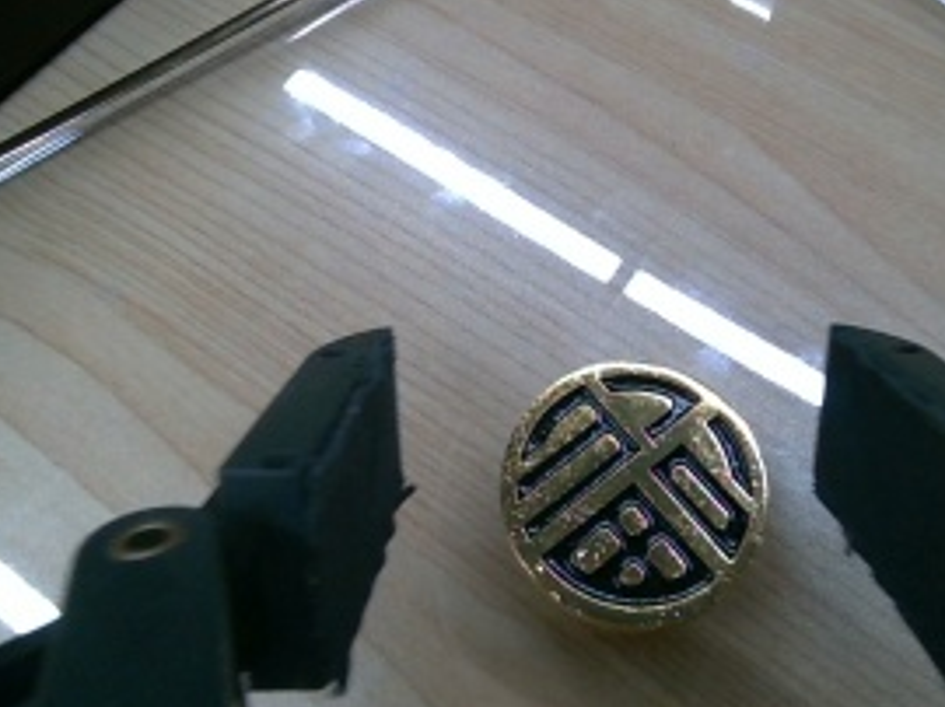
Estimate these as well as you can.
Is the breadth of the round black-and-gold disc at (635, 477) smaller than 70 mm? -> Yep
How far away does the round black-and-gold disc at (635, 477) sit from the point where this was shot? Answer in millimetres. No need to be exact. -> 114 mm
